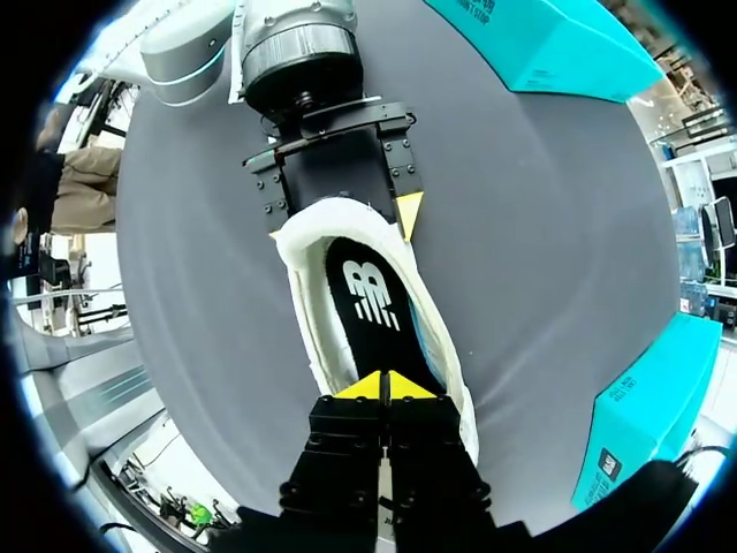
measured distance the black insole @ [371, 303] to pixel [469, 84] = 10.2 in
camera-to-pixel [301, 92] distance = 4.0 in
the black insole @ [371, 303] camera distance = 6.8 in
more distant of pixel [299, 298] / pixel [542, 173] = Pixel [542, 173]
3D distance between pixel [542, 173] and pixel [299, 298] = 10.1 in
